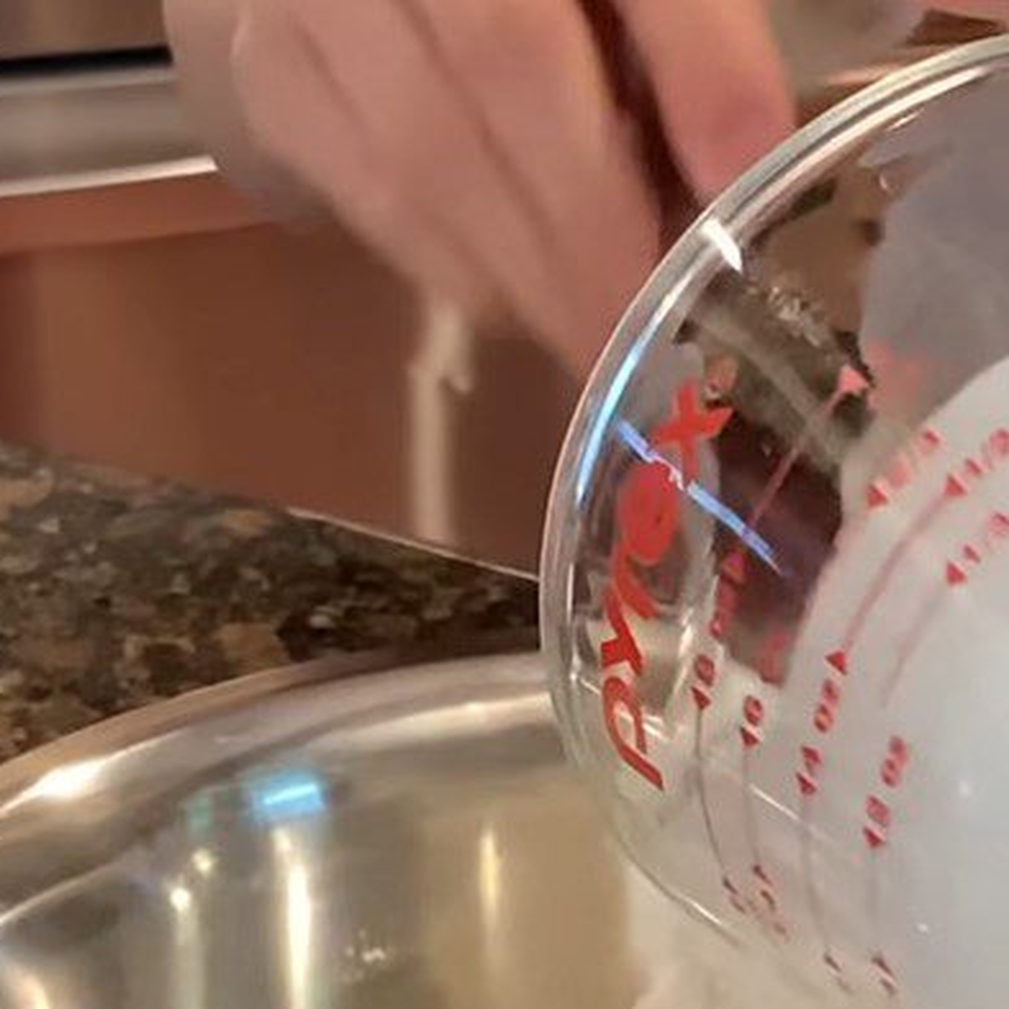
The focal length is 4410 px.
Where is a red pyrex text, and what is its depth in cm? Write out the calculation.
Position in the image: (643, 555)
Edge pixels: (612, 745), (689, 381)
Span in the image = √((689 − 612)² + (745 − 381)²) = 372 px
Real span ≈ 4.0 cm
Depth = focal length × real span ÷ span in the image = 4410 × 4.0 ÷ 372 = 47.4 cm
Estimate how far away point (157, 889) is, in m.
0.577
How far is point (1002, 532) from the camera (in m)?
0.420
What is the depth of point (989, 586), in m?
0.419
